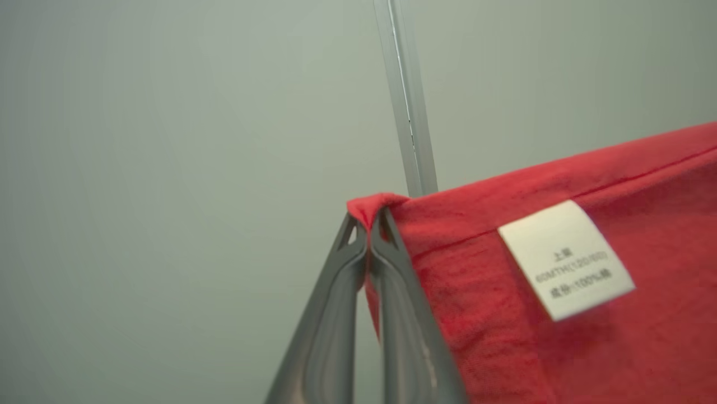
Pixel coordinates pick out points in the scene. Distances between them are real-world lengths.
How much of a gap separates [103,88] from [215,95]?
169 mm

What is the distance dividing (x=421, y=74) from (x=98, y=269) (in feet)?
2.12

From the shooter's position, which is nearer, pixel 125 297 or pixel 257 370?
pixel 125 297

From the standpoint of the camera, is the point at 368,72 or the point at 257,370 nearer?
the point at 368,72

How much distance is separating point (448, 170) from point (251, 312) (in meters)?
0.47

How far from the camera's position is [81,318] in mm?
442

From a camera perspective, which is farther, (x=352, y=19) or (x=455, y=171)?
(x=455, y=171)

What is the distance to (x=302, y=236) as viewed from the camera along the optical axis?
512 millimetres

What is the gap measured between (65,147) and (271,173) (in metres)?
0.32

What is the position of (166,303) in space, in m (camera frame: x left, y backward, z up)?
(0.342, -0.476, -0.196)

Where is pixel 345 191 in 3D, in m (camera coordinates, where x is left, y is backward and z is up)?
(0.023, -0.508, 0.004)

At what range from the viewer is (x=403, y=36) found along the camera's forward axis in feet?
1.54

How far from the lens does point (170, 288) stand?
1.554ft

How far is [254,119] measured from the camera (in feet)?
1.48

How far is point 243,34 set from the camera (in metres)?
0.43

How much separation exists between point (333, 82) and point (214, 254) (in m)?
0.37

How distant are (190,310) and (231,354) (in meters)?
0.12

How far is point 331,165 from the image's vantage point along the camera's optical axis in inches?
19.33

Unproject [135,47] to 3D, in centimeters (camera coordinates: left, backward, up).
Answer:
(34.4, -40.6, 22.6)

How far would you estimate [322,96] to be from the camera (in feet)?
1.51

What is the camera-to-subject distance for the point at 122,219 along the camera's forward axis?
434 mm
